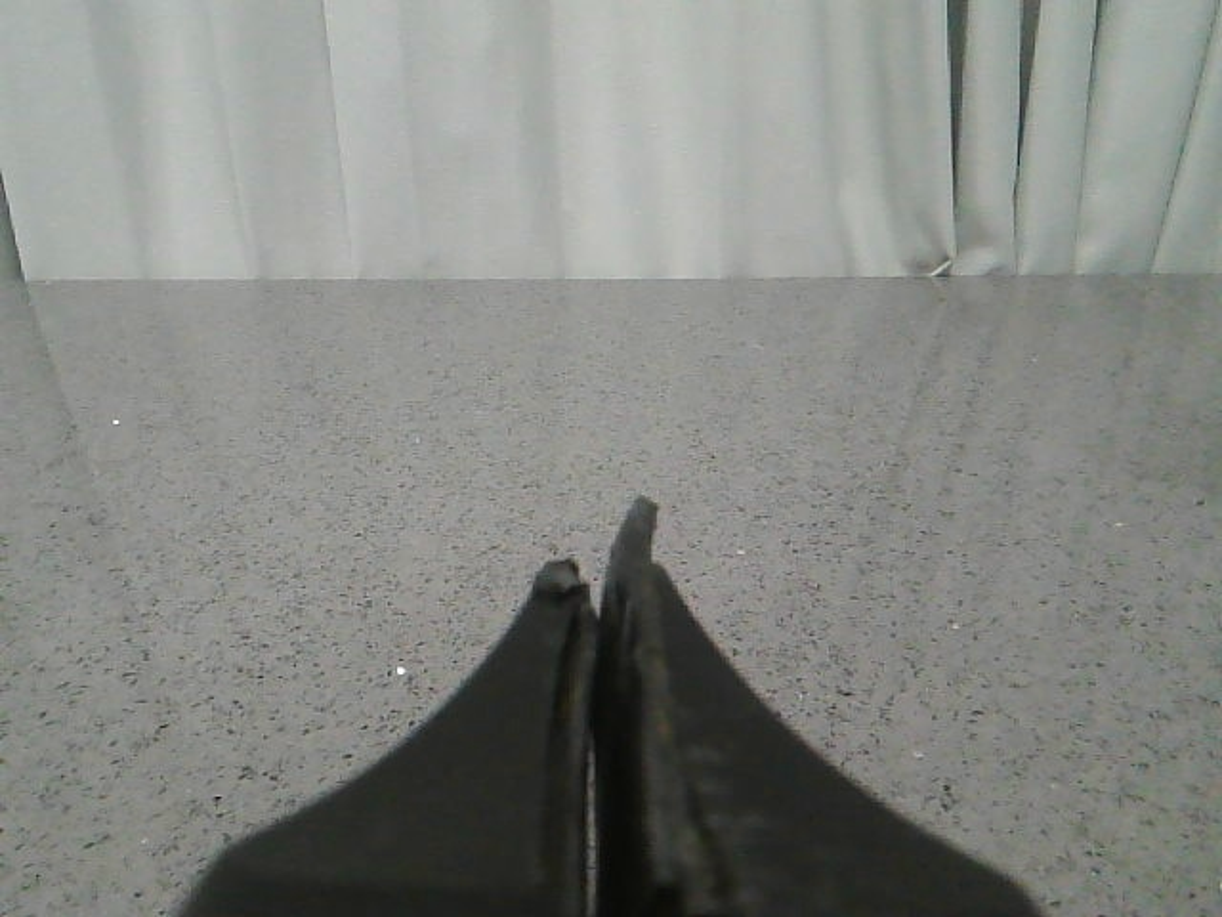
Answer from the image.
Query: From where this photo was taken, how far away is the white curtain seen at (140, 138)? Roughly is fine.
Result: ~0.78 m
